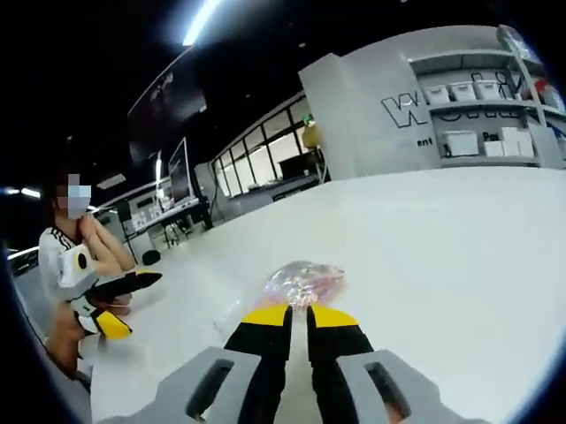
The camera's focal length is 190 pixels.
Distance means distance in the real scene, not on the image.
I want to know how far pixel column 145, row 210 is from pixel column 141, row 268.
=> Close to 574.8 cm.
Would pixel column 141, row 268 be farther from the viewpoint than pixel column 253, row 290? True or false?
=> true
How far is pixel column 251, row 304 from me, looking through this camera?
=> I'd say 18.7 cm.
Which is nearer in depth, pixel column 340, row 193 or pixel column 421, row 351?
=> It looks like pixel column 421, row 351 is nearer.
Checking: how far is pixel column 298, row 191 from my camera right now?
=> The depth is 257.8 cm.
